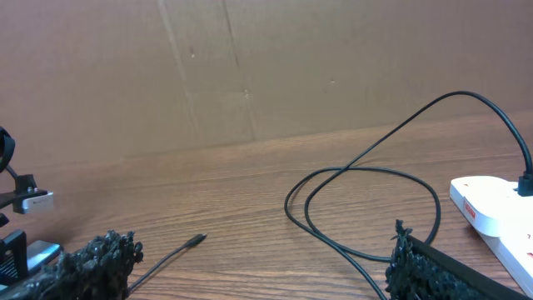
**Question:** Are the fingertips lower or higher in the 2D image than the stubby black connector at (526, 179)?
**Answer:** In the 2D image, the fingertips appear lower than the stubby black connector at (526, 179).

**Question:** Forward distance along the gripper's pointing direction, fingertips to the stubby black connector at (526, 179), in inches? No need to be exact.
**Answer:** 6 in.

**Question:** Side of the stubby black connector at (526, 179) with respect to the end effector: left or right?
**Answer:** I'm going with right.

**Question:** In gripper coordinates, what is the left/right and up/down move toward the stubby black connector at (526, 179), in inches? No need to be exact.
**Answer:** Go 10 in right and 3 in down.

